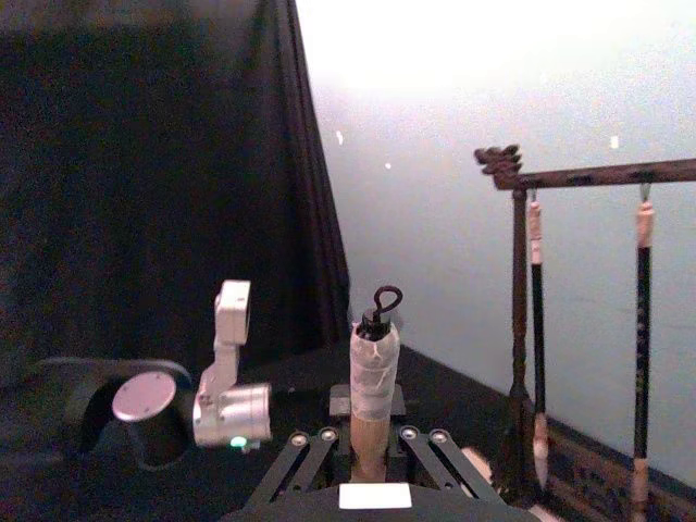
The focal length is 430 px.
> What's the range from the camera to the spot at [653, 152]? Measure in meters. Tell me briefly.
0.42 m.
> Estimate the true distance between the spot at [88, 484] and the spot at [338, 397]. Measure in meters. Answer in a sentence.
I'd say 0.62 m.
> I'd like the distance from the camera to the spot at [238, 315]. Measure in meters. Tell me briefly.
About 0.35 m from the camera.
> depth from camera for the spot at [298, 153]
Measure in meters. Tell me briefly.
1.03 m, roughly.
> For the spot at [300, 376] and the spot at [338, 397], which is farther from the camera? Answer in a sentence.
The spot at [300, 376] sits farther back.
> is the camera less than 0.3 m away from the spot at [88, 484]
No.
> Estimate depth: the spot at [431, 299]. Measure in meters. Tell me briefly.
0.80 m from the camera.
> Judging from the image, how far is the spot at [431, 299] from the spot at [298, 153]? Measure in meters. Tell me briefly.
Just about 0.49 m.
